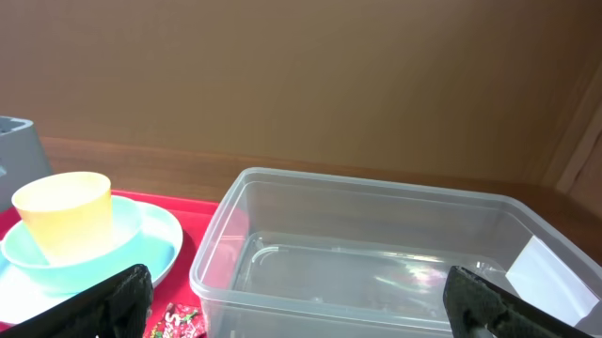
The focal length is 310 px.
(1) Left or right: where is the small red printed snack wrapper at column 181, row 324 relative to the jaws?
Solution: left
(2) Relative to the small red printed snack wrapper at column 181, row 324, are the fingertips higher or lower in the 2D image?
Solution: higher
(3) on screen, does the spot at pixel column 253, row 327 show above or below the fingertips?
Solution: below
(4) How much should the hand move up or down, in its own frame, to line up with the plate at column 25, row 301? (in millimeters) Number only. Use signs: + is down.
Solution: 156
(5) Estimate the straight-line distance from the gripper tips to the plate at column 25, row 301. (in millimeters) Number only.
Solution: 322
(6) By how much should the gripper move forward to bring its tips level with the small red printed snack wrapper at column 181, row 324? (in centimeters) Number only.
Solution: 11.0
